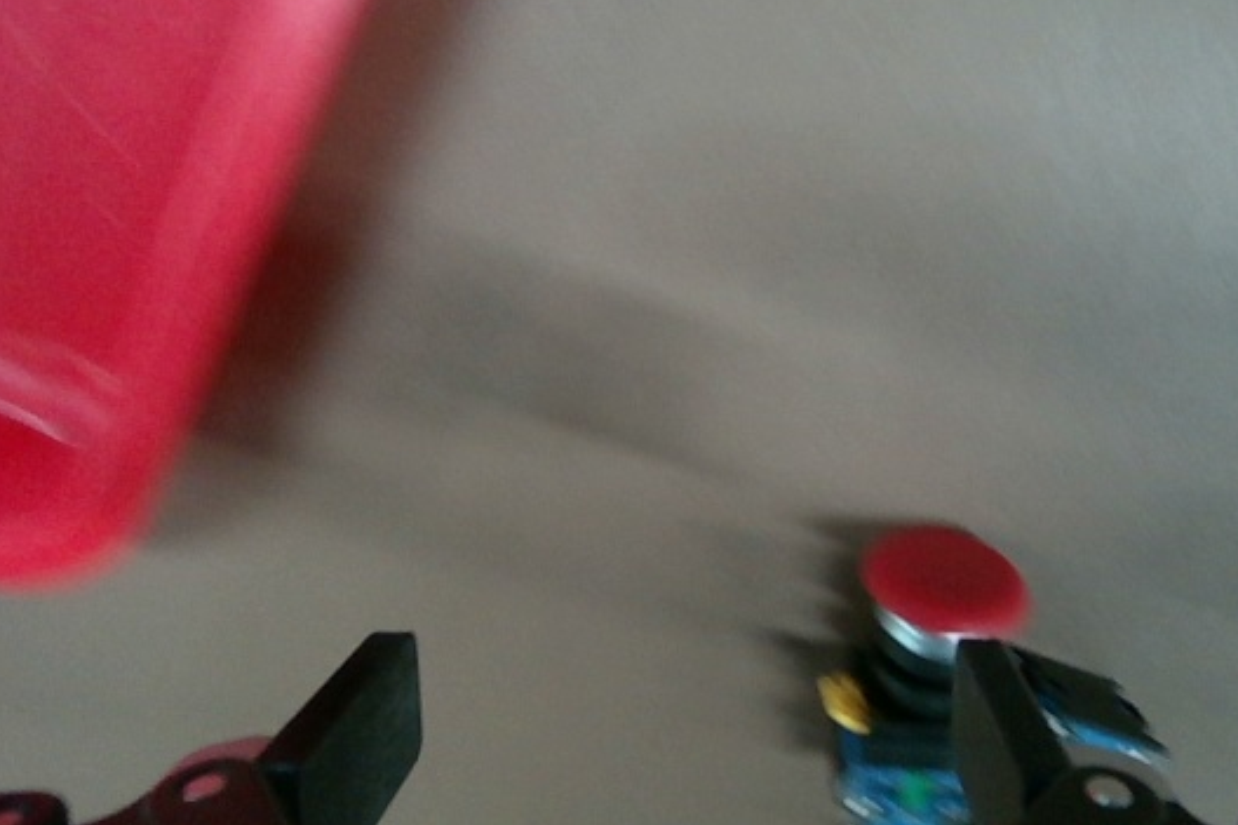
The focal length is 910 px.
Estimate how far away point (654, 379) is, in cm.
21.7
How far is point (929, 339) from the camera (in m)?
0.21
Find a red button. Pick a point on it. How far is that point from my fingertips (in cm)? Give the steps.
Where the fingertips would meet: at (687, 693), depth: about 16.4 cm
Red button: at (933, 574), depth: about 22.0 cm
Ahead = object depth - fingertip depth = 22.0 - 16.4 = 5.6 cm
Right of the fingertips: about 5.6 cm
Down from the fingertips: about -0.8 cm
Straight-line distance = sqrt(ahead^2 + right^2 + down^2) = sqrt(5.6^2 + 5.6^2 + (-0.8)^2) = 8.0 cm
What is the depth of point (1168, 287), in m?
0.21
